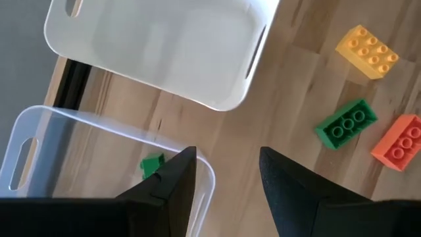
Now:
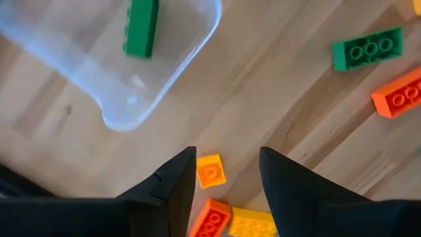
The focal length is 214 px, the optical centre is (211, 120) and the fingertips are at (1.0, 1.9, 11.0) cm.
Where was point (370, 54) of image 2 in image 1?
[350, 128]
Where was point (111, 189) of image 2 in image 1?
out of view
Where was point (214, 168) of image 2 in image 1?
out of view
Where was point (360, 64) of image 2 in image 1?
[346, 138]
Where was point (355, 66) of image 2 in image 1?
[342, 141]
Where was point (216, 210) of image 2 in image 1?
out of view
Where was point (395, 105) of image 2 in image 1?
[397, 158]
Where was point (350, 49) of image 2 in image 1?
[330, 130]
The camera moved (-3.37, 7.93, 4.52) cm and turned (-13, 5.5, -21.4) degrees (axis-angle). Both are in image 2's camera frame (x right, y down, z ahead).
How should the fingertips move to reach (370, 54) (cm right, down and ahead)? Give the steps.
Match in image 1: (350, 128)
Lens distortion: small
With the camera's turn undone = (350, 128) rotated by (13, -5.5, 21.4) degrees = (319, 125)
Parallax in y = 125 - 54 = 71 px
Pixels from centre = 125 - 120 = 5 px
Depth = (focal length · move down - pixels from centre · move ahead) / parallax = (214 · 7.93 - 5 · 4.52) / 71 = (1697.02 - 22.6) / 71 = 1674.42 / 71 = 23.6 cm
Right of the camera ≈ 17.8 cm
Down from the camera ≈ -7.5 cm
Offset = (right, down, depth) - fingertips = (17.8, -7.5, 23.6) - (1.0, 1.9, 11.0) = (16.8, -9.4, 12.6) cm
Is that point where the fingertips would close? no
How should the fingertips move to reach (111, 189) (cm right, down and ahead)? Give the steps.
Match in image 1: out of view, so can't triangulate
Depth by eye ≈ 28.9 cm
Right of the camera ≈ -13.7 cm
Down from the camera ≈ 9.4 cm
Offset = (right, down, depth) - fingertips = (-13.7, 9.4, 28.9) - (1.0, 1.9, 11.0) = (-14.7, 7.5, 17.9) cm
Is that point where the fingertips would close? no
